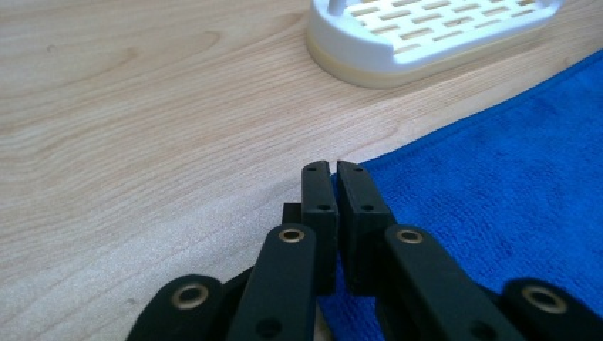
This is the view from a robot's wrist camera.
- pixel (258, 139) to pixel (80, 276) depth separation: 3.5 cm
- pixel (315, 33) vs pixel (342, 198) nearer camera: pixel (342, 198)
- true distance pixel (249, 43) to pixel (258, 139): 6.4 cm
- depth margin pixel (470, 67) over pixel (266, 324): 12.4 cm
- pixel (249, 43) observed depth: 16.3 cm
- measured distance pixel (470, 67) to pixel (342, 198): 13.6 cm
